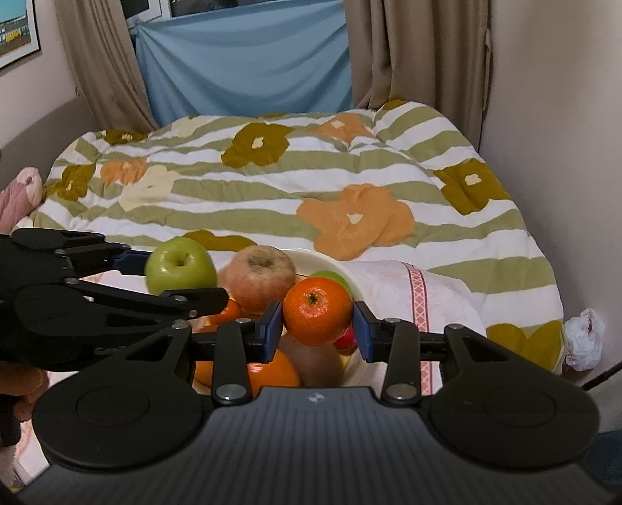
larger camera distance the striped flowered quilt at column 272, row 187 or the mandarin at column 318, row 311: the striped flowered quilt
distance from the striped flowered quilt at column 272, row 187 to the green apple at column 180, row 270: 64 cm
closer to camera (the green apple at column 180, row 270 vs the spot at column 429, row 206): the green apple at column 180, row 270
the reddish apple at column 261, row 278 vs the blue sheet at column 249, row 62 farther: the blue sheet
